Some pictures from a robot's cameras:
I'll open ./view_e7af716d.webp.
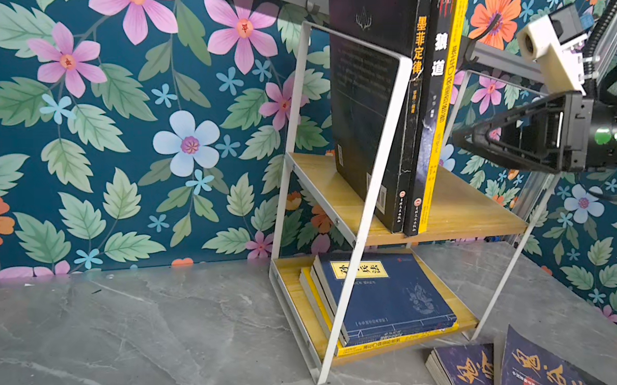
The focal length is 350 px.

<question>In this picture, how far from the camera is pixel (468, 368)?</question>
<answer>450 mm</answer>
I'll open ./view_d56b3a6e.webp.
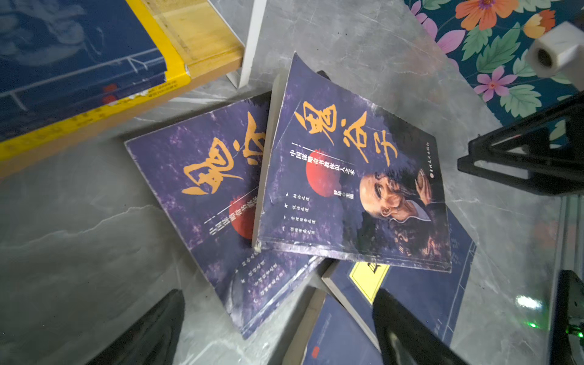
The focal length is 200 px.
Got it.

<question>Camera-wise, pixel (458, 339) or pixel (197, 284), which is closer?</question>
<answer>pixel (197, 284)</answer>
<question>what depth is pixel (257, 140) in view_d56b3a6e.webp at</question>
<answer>179 mm</answer>
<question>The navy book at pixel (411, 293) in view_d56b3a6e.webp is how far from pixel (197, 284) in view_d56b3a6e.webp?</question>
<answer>194 mm</answer>
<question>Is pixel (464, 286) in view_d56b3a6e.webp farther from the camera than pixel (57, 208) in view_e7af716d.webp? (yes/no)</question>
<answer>no</answer>
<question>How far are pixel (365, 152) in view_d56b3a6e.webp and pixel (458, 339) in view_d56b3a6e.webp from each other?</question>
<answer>215 mm</answer>
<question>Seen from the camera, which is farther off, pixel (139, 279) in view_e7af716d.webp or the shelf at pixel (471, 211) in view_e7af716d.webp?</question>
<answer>pixel (139, 279) in view_e7af716d.webp</answer>
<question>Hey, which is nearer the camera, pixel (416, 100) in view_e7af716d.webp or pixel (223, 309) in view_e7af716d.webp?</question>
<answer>pixel (416, 100) in view_e7af716d.webp</answer>
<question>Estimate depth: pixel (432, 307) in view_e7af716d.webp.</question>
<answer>483 mm</answer>
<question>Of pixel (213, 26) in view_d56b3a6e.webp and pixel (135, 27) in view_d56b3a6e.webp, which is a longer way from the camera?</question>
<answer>pixel (213, 26) in view_d56b3a6e.webp</answer>
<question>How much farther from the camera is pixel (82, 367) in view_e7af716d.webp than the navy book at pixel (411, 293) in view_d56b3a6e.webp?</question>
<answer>198 mm</answer>
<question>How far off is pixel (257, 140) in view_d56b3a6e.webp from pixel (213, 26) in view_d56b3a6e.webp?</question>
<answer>96 mm</answer>
